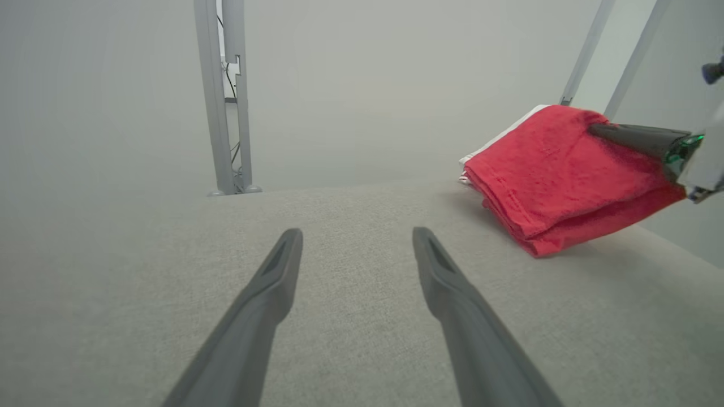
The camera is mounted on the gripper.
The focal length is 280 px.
### What distance is there between the surface at column 87, row 19 and the surface at column 175, row 17, in millimeters? Return JSON.
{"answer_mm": 115}

### Which one is closer up, the surface at column 263, row 82 or the surface at column 518, row 161? Return JSON.
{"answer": "surface at column 518, row 161"}

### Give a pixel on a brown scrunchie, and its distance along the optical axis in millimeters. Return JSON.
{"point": null, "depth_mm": null}

